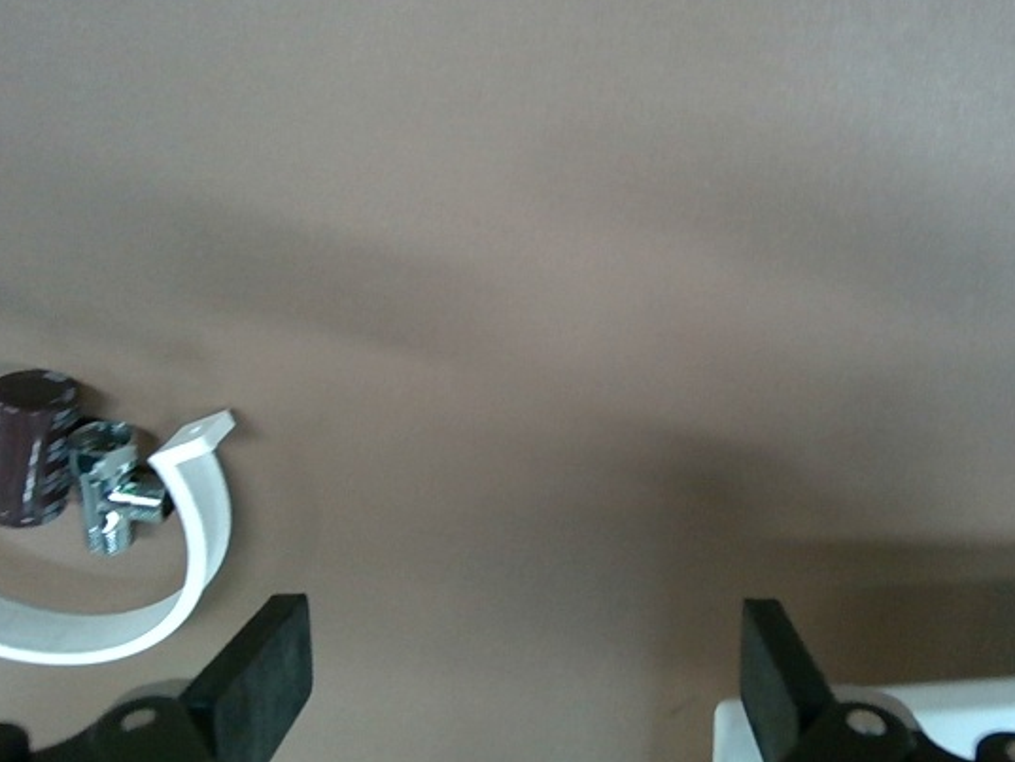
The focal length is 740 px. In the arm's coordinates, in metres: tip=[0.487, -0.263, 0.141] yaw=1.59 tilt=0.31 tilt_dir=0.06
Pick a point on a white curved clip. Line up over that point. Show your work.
White curved clip: at (0, 626)
Going straight down, the gripper lands at: (538, 375)
Offset right in the picture ≈ -0.256 m
Offset up in the picture ≈ -0.119 m
Picture right, in the arm's axes = (cos(yaw), sin(yaw)) = (cos(1.59), sin(1.59)) = (-0.019, 1.000)
Picture up, in the arm's axes = (-sin(yaw), cos(yaw)) = (-1.000, -0.019)
Move = offset right × picture right + offset up × picture up = -0.256 × (-0.019, 1.000) + (-0.119) × (-1.000, -0.019) = (0.124, -0.254) m
New position = tip + move = (0.487, -0.263) + (0.124, -0.254) = (0.611, -0.517) m
Distance to move = √(0.124² + (-0.254)²) = 0.283 m
Lined up before moving (within 0.02 m)? 0.283 ≥ 0.02, so no
